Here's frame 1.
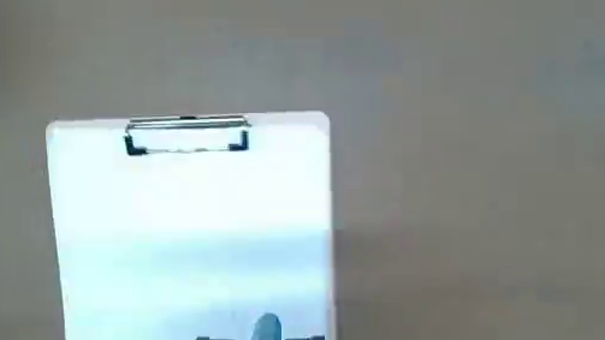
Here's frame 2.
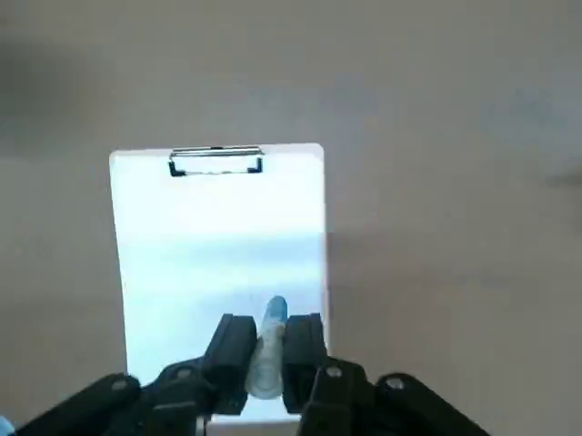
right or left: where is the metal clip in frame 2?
left
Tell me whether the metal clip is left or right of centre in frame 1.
left
